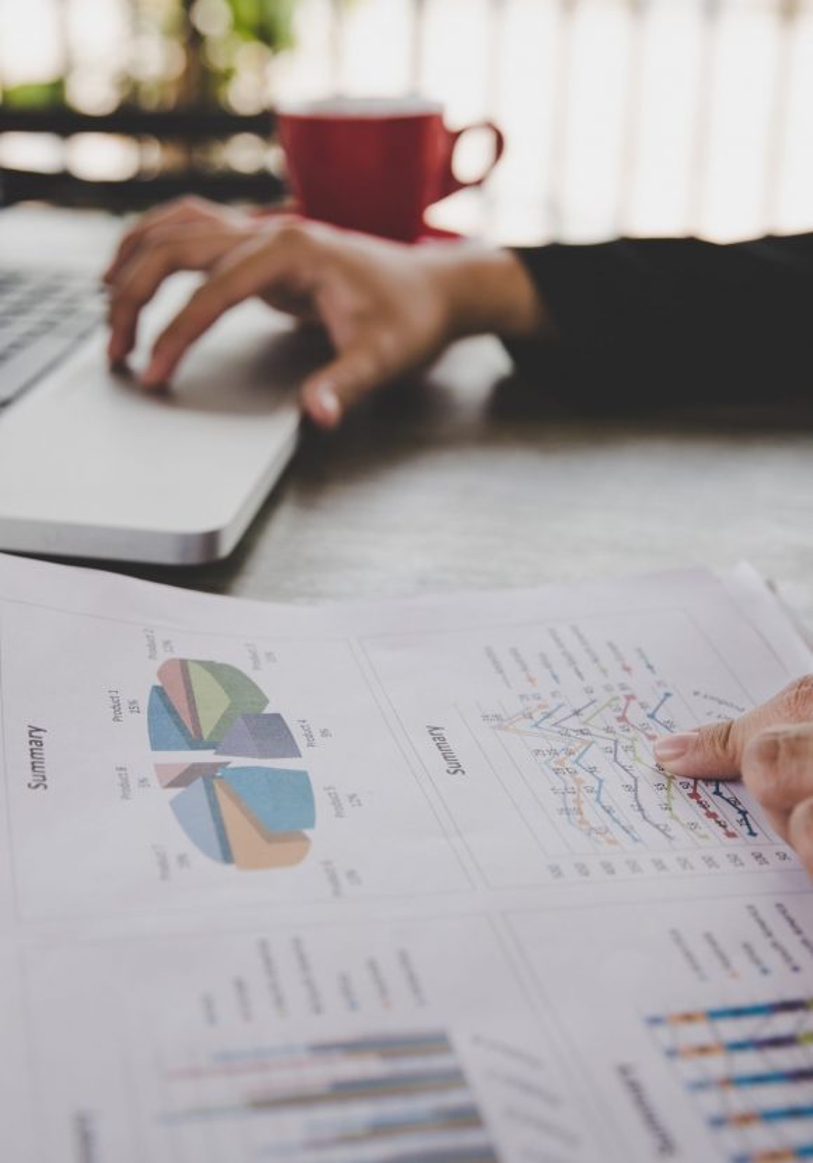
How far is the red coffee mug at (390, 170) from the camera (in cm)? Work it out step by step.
Edge pixels: (277, 116), (494, 169)
True size ≈ 16.7 cm
Size in the image = √((494 − 277)² + (169 − 116)²) = 223 px
Focal length ≈ 1240 px
Depth = focal length × true size / size in the image = 1240 × 16.7 / 223 = 92.9 cm
